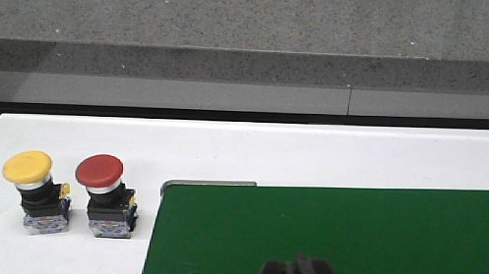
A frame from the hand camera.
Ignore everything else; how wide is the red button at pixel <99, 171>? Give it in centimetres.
3.7 cm
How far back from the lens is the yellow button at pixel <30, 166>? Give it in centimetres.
40.7 cm
